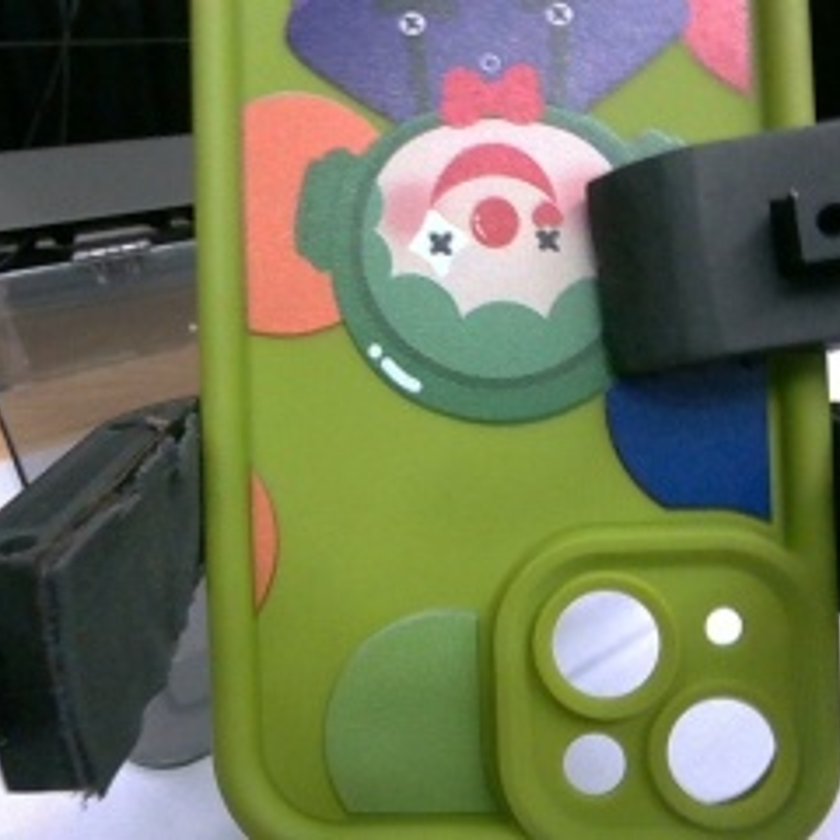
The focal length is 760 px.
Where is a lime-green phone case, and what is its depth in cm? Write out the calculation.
Location: (523, 540)
Endpoints: (207, 426), (823, 408)
Size in the image = √((823 − 207)² + (426 − 408)²) = 616 px
Real size ≈ 6.8 cm
Distance from the camera = focal length × real size ÷ size in the image = 760 × 6.8 ÷ 616 = 8.4 cm
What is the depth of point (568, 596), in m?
0.081
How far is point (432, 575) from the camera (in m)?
0.083
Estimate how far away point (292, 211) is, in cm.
8.8
